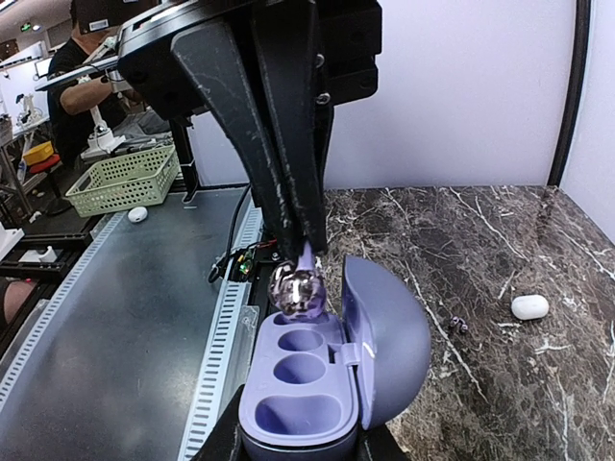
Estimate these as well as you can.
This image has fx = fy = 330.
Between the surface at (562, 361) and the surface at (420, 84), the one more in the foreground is the surface at (562, 361).
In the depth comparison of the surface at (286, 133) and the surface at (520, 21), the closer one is the surface at (286, 133).
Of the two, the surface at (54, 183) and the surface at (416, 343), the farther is the surface at (54, 183).
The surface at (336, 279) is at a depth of 52.5 cm.
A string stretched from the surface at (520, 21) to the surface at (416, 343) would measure 84.9 cm.
